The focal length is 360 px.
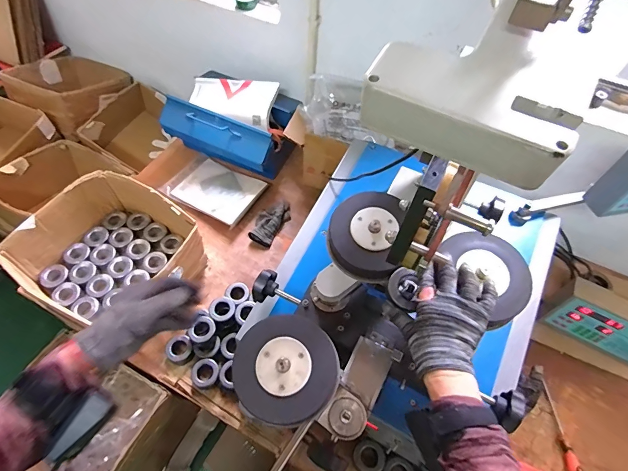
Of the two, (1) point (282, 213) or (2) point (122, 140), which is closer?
(1) point (282, 213)

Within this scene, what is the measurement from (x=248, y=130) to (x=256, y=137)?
1.19 inches

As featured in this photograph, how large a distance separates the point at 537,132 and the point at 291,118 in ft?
2.975

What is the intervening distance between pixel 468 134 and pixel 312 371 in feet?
1.171

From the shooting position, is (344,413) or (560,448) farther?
(560,448)

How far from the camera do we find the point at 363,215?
1.813 ft

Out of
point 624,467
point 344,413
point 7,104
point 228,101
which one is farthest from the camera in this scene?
point 7,104

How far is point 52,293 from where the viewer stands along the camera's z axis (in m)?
0.861

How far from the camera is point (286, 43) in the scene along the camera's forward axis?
3.292 ft

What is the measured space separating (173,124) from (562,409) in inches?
47.24

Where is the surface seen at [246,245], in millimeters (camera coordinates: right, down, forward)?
(-190, 27, 1015)

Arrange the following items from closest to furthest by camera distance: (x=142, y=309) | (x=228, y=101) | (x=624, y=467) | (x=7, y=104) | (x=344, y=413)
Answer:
(x=142, y=309) → (x=344, y=413) → (x=624, y=467) → (x=228, y=101) → (x=7, y=104)

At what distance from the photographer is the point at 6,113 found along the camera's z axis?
4.077 feet

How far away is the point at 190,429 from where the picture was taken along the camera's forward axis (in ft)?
3.499

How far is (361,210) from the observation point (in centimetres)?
55.5

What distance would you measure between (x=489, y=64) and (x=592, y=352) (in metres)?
0.984

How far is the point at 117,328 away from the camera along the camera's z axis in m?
0.385

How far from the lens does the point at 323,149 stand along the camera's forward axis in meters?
1.019

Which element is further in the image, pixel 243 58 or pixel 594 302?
pixel 243 58

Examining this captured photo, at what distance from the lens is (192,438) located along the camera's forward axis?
1119 mm

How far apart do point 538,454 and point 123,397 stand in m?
1.020

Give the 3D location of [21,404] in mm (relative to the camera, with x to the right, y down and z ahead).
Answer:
(-290, 167, 353)

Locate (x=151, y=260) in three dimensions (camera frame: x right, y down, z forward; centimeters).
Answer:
(-42.5, 6.4, 94.0)
